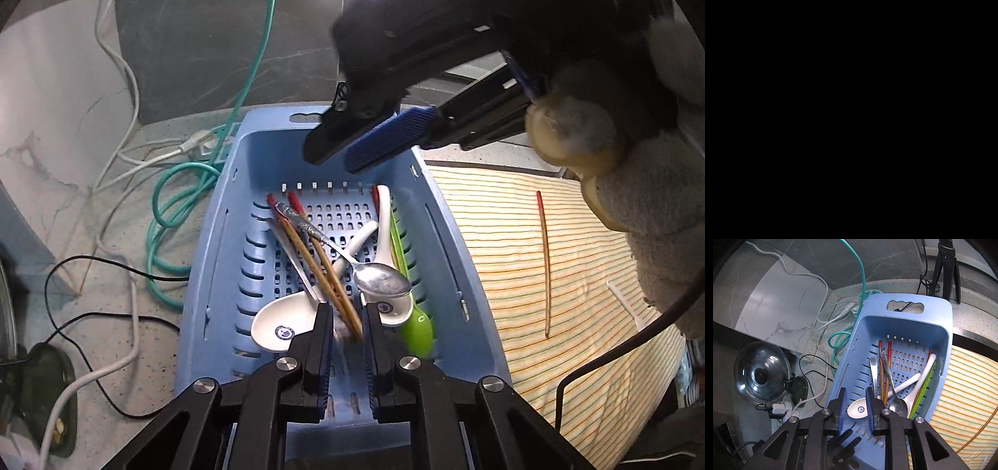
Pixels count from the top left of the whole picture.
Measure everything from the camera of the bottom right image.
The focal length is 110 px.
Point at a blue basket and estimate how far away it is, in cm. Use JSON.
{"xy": [943, 322], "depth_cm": 12.4}
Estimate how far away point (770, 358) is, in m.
0.390
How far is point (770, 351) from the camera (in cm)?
38.6
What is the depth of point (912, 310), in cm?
24.0
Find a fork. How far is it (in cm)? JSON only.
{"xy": [874, 372], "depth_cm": 23.8}
